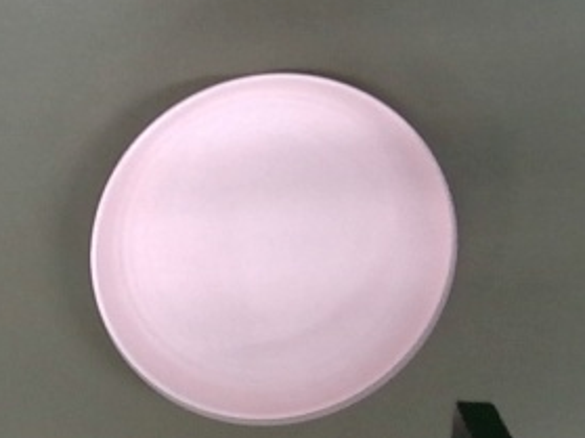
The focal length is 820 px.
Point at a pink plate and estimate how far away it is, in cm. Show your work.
Pixel: (277, 223)
Opposite edges: (93, 248), (453, 248)
Size in the image = 453 - 93 = 360 px
Real size ≈ 20.2 cm
Distance from the camera = focal length × real size / size in the image = 820 × 20.2 / 360 = 46.0 cm
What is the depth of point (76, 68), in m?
0.427
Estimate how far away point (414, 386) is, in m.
0.497
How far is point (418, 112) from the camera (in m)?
0.458
